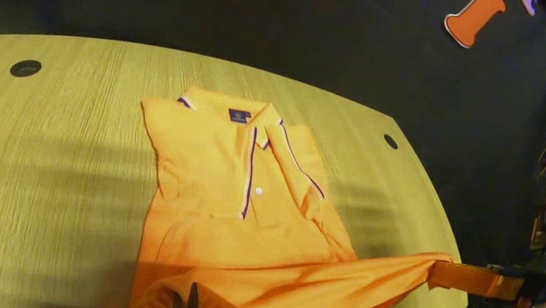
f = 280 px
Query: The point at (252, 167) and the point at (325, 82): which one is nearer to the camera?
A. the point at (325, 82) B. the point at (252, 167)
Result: B. the point at (252, 167)
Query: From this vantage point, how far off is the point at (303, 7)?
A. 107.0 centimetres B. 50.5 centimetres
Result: B. 50.5 centimetres
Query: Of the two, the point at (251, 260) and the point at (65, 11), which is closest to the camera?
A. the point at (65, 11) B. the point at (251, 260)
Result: B. the point at (251, 260)
